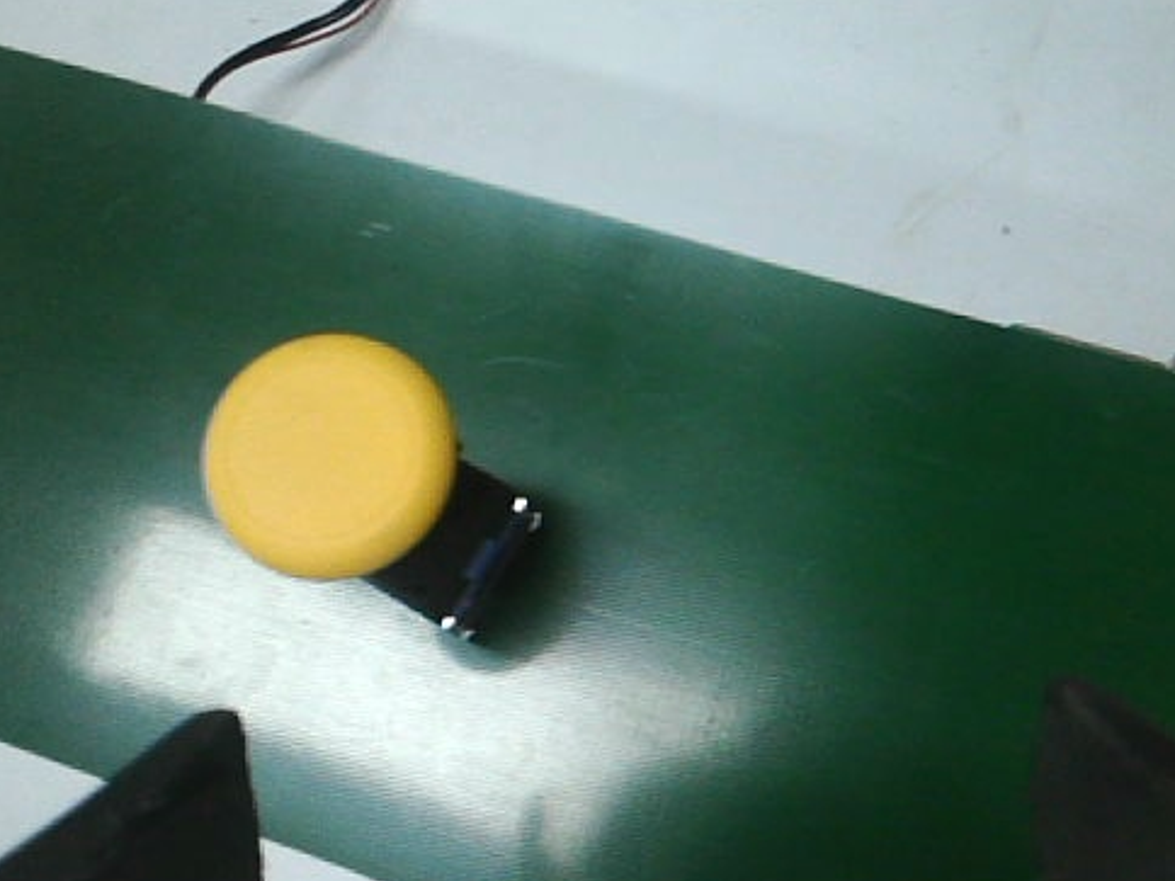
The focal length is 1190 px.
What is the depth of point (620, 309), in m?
0.258
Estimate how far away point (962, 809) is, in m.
0.229
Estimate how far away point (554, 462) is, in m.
0.250
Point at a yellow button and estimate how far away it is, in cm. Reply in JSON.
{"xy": [331, 442], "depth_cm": 17.1}
